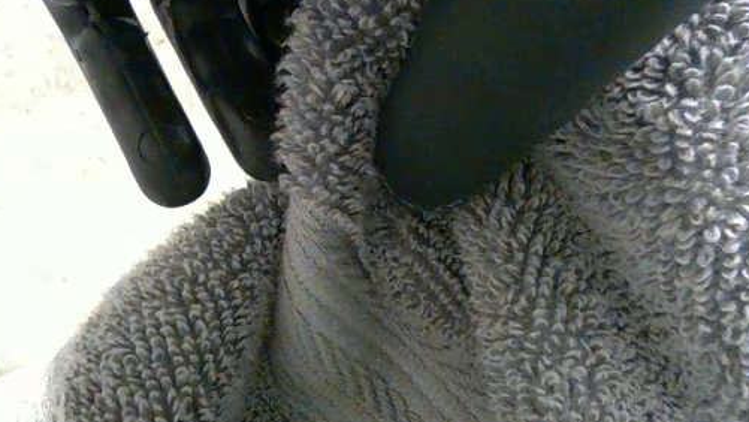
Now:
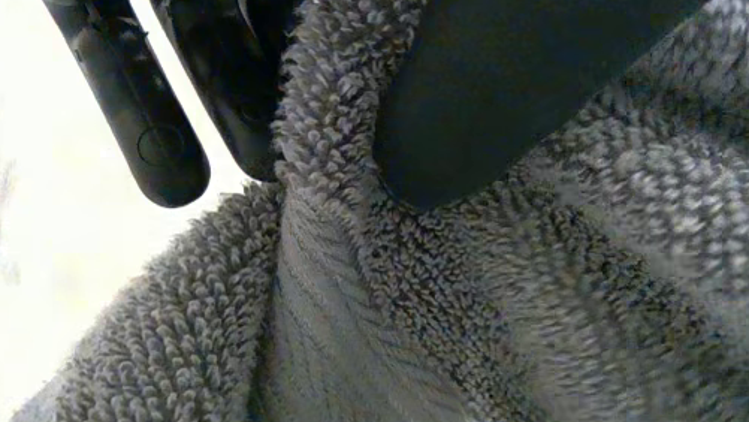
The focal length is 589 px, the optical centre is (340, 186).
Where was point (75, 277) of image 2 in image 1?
out of view
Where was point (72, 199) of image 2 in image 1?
out of view
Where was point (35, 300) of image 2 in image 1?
out of view
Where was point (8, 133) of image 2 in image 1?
out of view
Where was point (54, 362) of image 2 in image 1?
out of view
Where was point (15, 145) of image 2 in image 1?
out of view
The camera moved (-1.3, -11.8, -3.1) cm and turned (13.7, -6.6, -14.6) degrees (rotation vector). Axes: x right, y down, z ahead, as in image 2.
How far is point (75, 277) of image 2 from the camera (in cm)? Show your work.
Match in image 1: out of view, so can't triangulate
Depth ≈ 64.3 cm
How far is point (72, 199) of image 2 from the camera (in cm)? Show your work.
Match in image 1: out of view, so can't triangulate
Depth ≈ 64.2 cm
